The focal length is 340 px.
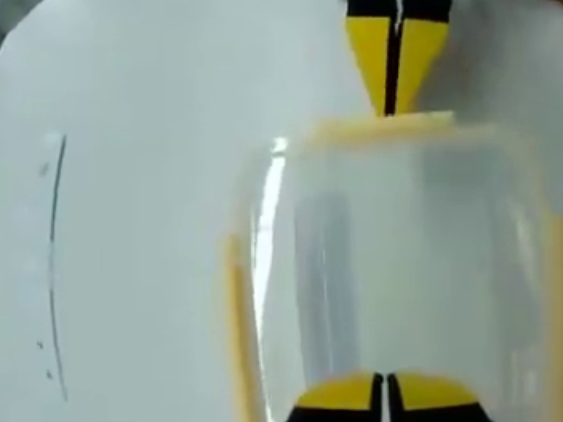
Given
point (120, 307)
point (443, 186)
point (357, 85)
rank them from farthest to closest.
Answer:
point (120, 307) → point (357, 85) → point (443, 186)

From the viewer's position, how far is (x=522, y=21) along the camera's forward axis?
193 millimetres

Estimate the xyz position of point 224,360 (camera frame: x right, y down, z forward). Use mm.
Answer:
(-46, 105, 225)

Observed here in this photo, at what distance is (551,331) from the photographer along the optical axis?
15.2 cm

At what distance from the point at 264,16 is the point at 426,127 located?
18.0 centimetres

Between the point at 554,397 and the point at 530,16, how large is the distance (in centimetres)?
30.2

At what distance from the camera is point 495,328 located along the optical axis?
16.7 cm

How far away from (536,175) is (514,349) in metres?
0.117

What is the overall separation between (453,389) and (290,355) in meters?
0.144

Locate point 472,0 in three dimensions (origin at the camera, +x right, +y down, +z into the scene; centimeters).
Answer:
(14.6, -18.3, 21.1)

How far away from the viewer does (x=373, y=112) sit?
21.9 centimetres

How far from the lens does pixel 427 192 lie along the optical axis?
0.197 m

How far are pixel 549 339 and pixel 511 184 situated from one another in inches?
4.21

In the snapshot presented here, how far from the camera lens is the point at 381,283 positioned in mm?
197

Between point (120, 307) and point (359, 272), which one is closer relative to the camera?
point (359, 272)

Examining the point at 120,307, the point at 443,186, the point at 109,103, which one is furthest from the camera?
the point at 109,103

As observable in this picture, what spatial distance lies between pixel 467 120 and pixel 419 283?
0.376ft

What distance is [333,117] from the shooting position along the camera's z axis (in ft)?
0.751

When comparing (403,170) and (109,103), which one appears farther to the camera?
(109,103)

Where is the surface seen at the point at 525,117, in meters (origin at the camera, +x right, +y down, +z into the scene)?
(0.163, -0.068, 0.182)

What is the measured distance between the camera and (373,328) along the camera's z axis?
0.194m

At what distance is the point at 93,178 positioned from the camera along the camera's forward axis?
1.006 ft
